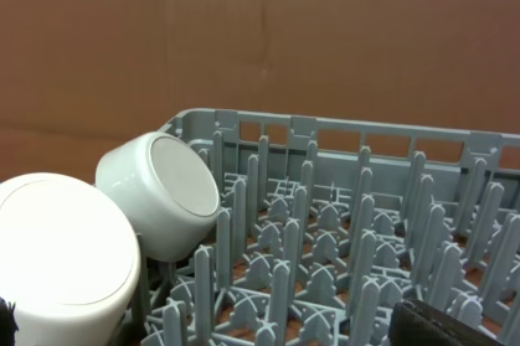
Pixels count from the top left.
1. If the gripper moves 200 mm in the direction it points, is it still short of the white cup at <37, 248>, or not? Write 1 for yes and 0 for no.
0
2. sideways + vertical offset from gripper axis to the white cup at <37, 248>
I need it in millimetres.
88 mm left, 56 mm down
